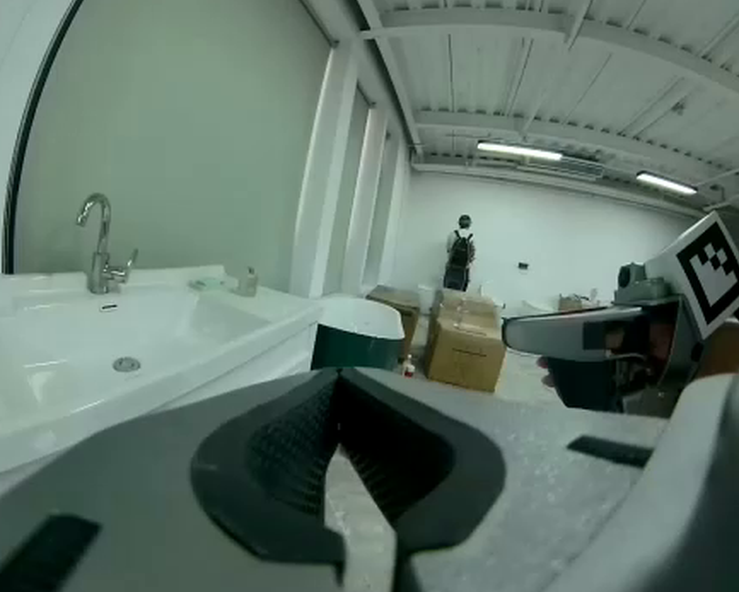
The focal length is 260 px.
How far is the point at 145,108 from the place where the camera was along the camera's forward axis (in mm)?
536

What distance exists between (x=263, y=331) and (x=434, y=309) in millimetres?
2301

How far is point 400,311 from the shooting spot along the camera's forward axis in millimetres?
2309

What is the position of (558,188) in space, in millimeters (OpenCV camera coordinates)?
(3536, -1787, 3995)

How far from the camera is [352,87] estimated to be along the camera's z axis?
1608 millimetres

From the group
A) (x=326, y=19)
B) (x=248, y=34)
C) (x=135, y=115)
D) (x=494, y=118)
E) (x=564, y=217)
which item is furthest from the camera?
(x=564, y=217)

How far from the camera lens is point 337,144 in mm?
1631

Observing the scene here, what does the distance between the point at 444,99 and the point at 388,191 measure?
4.699ft

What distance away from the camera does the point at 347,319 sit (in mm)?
2277

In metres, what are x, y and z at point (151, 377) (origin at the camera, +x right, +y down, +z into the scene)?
(-0.300, 0.131, 0.290)

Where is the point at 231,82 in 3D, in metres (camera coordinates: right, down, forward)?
(-0.622, -0.971, 0.821)

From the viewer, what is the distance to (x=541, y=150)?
2846 mm

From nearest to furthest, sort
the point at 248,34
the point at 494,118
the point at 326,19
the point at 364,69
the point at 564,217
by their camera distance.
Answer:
the point at 248,34 → the point at 326,19 → the point at 364,69 → the point at 494,118 → the point at 564,217

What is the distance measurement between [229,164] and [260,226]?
1.392 ft

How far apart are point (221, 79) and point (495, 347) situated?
2518 mm

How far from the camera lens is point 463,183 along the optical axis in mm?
4371

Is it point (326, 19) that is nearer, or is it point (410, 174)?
point (326, 19)

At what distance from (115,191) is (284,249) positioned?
1143mm

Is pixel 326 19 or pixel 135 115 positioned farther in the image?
pixel 326 19

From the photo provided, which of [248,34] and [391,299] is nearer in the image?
[248,34]

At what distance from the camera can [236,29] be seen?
0.699 meters

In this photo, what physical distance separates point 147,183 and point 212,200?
332 millimetres

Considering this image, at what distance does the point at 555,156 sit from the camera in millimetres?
2834
